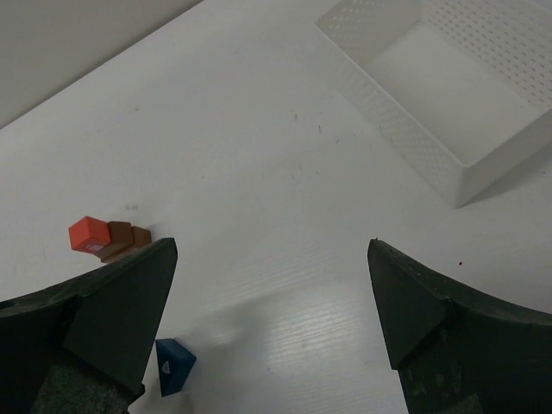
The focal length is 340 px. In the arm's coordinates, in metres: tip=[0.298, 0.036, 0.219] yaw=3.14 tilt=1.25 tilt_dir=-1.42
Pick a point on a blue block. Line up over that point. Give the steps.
Blue block: pixel (175, 360)
Where the gripper would land: (364, 291)
Error right in the picture ≈ -0.194 m
Error up in the picture ≈ -0.065 m
Picture right, in the arm's axes = (cos(yaw), sin(yaw)) = (cos(3.14), sin(3.14)) = (-1.000, 0.002)
Picture up, in the arm's axes = (-sin(yaw), cos(yaw)) = (-0.002, -1.000)
Move = error right × picture right + error up × picture up = -0.194 × (-1.000, 0.002) + (-0.065) × (-0.002, -1.000) = (0.194, 0.065) m
New position = tip + move = (0.298, 0.036) + (0.194, 0.065) = (0.492, 0.101) m
Length of the move = √(0.194² + 0.065²) = 0.205 m
Already lined up (within 0.02 m)? 0.205 ≥ 0.02, so no
